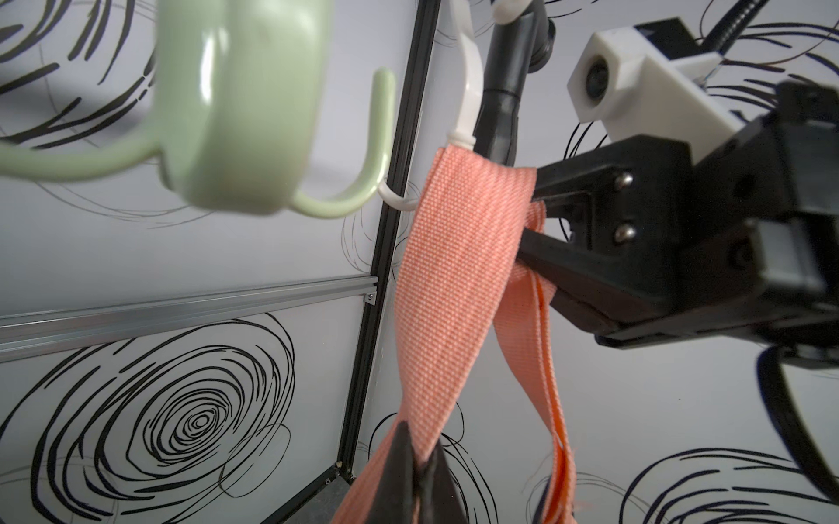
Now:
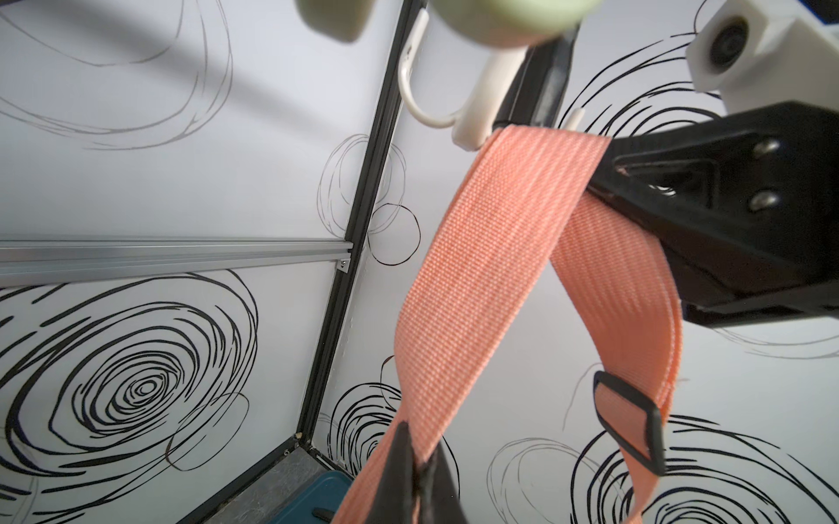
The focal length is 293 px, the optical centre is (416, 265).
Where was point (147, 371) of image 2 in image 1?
[201, 407]
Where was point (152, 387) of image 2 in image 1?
[205, 420]
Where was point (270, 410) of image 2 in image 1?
[310, 439]
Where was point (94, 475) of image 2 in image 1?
[161, 499]
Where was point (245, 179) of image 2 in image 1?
[276, 233]
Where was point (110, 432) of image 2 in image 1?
[173, 461]
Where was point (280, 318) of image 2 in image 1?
[315, 352]
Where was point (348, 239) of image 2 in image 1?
[373, 273]
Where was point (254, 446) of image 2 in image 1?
[298, 475]
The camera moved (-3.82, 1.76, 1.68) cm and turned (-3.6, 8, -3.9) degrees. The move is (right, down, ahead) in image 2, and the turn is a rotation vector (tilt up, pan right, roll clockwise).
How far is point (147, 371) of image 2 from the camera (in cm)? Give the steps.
Match in image 1: (201, 407)
Lens distortion: small, but non-square pixels can throw off triangulation
Depth by eye ≈ 35.6 cm
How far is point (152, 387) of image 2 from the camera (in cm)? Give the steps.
Match in image 1: (205, 420)
Lens distortion: small, but non-square pixels can throw off triangulation
Depth by eye ≈ 36.6 cm
